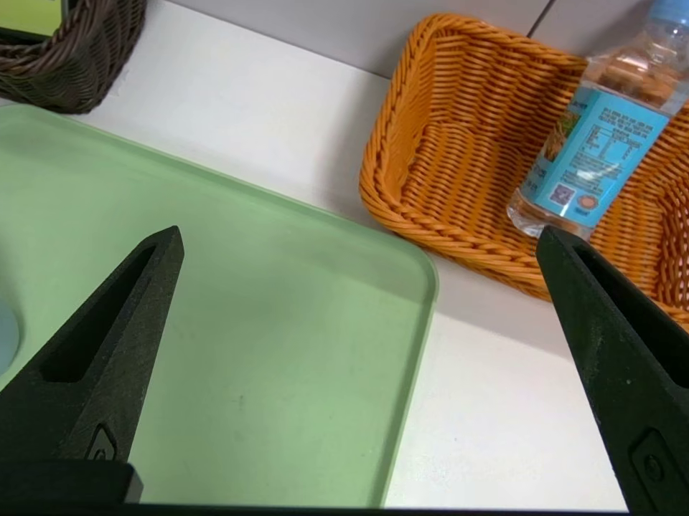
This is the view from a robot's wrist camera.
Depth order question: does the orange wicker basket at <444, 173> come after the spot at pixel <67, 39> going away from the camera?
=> yes
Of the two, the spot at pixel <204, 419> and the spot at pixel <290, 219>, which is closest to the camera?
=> the spot at pixel <204, 419>
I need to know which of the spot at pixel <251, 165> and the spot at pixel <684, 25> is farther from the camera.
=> the spot at pixel <251, 165>
